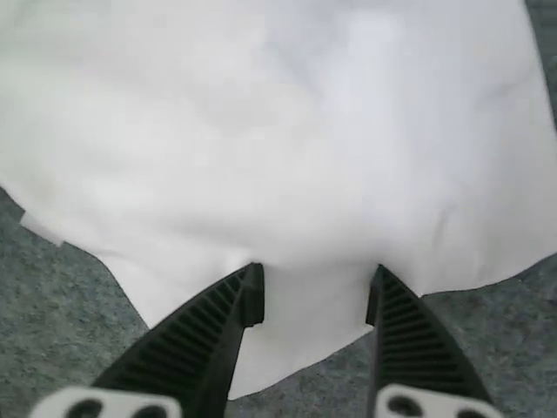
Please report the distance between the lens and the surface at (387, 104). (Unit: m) About 0.118 meters.
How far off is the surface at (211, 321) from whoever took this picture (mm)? About 100 millimeters.
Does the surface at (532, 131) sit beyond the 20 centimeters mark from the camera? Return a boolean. False
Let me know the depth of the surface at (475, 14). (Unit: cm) About 10.4 centimeters.
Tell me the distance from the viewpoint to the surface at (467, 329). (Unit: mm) About 157 millimeters.
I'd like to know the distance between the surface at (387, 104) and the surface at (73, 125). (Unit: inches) About 4.0 inches.
